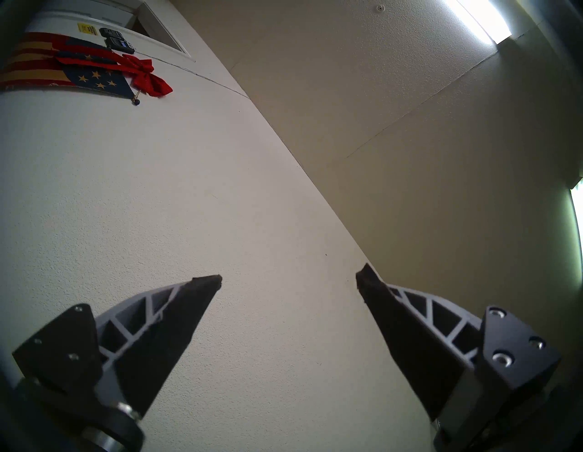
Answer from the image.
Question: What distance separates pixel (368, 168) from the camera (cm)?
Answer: Around 174.0 centimetres.

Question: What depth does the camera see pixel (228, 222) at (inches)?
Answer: Around 29.2 inches.

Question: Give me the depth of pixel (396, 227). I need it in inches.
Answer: Around 70.0 inches.

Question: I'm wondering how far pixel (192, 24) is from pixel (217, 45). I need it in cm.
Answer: Around 44.8 centimetres.

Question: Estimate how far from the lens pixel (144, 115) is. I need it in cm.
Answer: Around 69.1 centimetres.

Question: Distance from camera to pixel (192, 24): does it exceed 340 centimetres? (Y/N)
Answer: N.

